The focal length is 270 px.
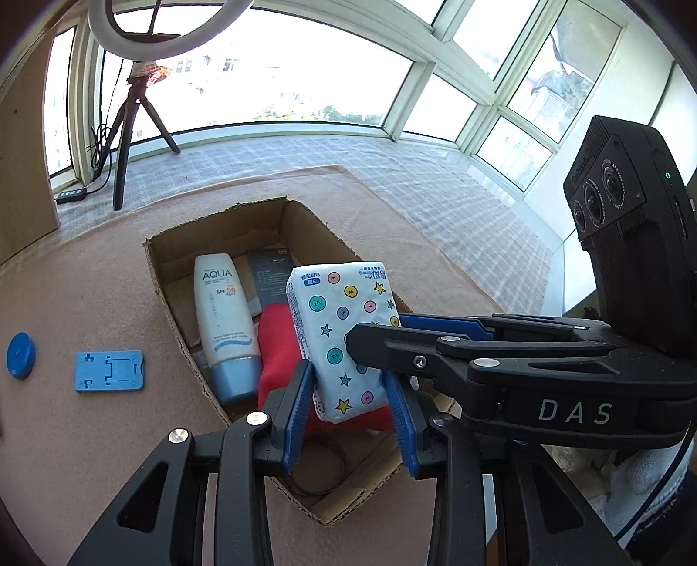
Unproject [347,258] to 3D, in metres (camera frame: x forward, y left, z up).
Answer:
(0.257, 0.003, 0.038)

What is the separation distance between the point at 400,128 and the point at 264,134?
51.1 centimetres

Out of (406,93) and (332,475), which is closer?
(332,475)

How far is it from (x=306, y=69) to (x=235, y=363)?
2.172 ft

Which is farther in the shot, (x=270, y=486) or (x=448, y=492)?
(x=270, y=486)

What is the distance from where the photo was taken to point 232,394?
169 mm

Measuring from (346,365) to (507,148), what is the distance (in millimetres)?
1618

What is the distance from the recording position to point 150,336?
19.2 centimetres

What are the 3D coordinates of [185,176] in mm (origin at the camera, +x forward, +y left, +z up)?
(342, 266, 195)

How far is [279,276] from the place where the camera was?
27.7 centimetres

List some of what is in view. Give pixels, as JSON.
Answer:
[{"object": "ring light", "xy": [170, 31]}]

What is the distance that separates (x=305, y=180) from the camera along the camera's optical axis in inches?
16.90

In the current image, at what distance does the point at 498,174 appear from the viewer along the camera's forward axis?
122.9 centimetres

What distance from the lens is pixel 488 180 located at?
1020 millimetres

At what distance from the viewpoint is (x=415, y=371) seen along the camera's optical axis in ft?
0.282

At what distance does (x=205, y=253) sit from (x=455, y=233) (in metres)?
0.463

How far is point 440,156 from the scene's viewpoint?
0.932 meters

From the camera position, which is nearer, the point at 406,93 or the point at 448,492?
the point at 448,492
